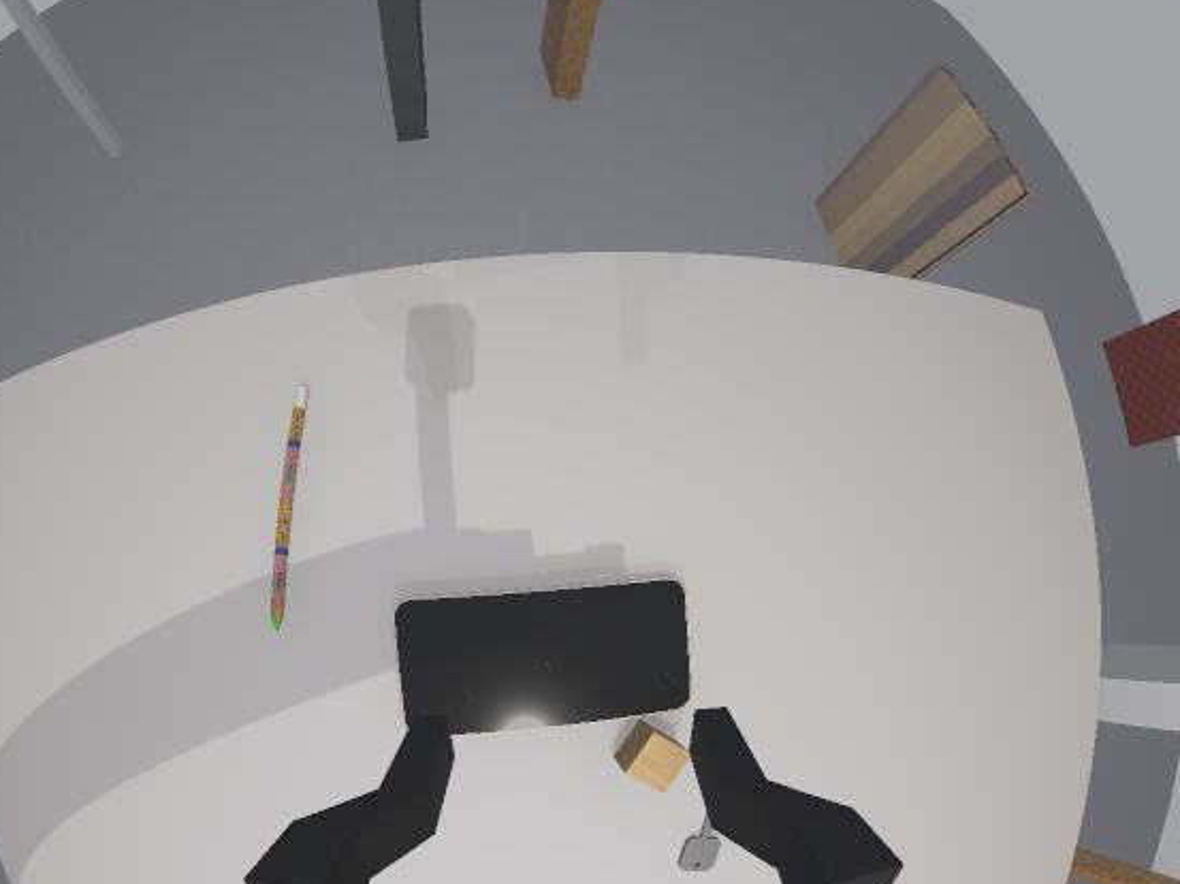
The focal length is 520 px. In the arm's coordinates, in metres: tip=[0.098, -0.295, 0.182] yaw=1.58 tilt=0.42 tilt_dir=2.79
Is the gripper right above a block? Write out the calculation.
Block: at (651, 756)
Spot straight below the gripper: (534, 669)
Offset right in the image ≈ 0.054 m
Offset up in the image ≈ -0.046 m
Image right, in the arm's axes = (cos(yaw), sin(yaw)) = (cos(1.58), sin(1.58)) = (-0.009, 1.000)
Image up, in the arm's axes = (-sin(yaw), cos(yaw)) = (-1.000, -0.009)
Move = offset right × image right + offset up × image up = 0.054 × (-0.009, 1.000) + (-0.046) × (-1.000, -0.009) = (0.046, 0.054) m
Target = tip + move = (0.098, -0.295) + (0.046, 0.054) = (0.144, -0.241) m
Length of the move = √(0.046² + 0.054²) = 0.071 m
Lined up (within 0.02 m)? 0.071 ≥ 0.02, so no
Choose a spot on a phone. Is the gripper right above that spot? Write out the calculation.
Phone: at (545, 656)
Spot straight below the gripper: (534, 669)
Offset right in the image ≈ 0.005 m
Offset up in the image ≈ 0.006 m
Image right, in the arm's axes = (cos(yaw), sin(yaw)) = (cos(1.58), sin(1.58)) = (-0.009, 1.000)
Image up, in the arm's axes = (-sin(yaw), cos(yaw)) = (-1.000, -0.009)
Move = offset right × image right + offset up × image up = 0.005 × (-0.009, 1.000) + 0.006 × (-1.000, -0.009) = (-0.006, 0.005) m
Target = tip + move = (0.098, -0.295) + (-0.006, 0.005) = (0.092, -0.290) m
Length of the move = √((-0.006)² + 0.005²) = 0.008 m
Lined up (within 0.02 m)? 0.008 < 0.02, so yes
